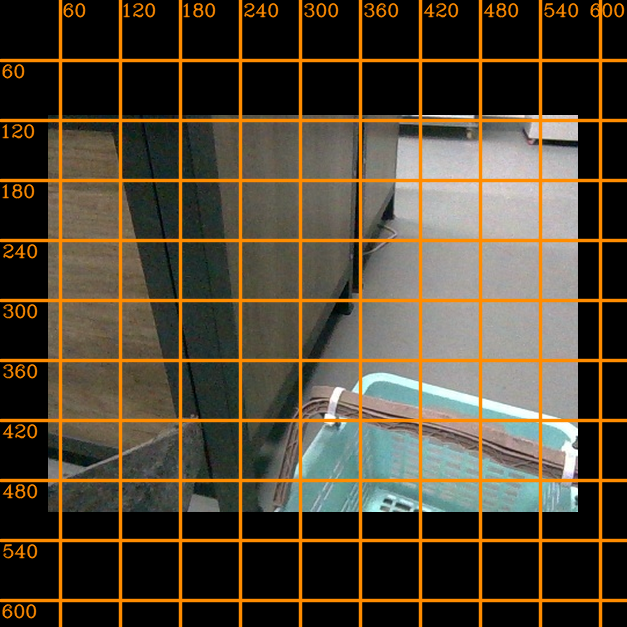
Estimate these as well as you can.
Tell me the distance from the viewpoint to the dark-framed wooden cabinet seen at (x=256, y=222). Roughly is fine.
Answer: Roughly 543 millimetres.
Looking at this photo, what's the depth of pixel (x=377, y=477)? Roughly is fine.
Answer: 675 millimetres.
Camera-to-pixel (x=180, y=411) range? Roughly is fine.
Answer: Somewhere near 545 millimetres.
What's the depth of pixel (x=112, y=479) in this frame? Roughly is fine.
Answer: Estimated at 74 millimetres.
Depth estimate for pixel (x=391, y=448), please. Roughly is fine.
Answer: Its depth is about 646 millimetres.
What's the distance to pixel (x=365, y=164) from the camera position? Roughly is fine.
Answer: Depth: 1116 millimetres.
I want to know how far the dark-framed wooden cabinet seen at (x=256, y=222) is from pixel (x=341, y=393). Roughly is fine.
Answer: ~231 millimetres
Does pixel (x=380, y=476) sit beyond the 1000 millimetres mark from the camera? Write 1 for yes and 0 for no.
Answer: 0
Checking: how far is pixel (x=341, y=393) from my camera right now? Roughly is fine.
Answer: About 432 millimetres from the camera.
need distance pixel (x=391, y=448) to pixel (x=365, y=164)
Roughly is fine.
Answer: Roughly 724 millimetres in a straight line.
